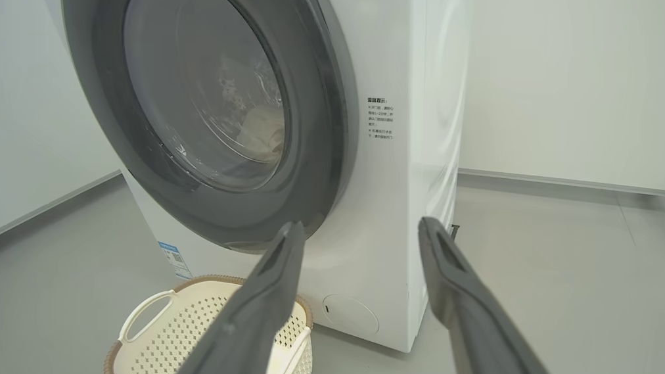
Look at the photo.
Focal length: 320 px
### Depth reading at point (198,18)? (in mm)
Roughly 473 mm

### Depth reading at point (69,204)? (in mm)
Roughly 1347 mm

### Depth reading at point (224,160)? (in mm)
Roughly 597 mm

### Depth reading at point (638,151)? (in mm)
Roughly 798 mm

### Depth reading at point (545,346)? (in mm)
Roughly 561 mm

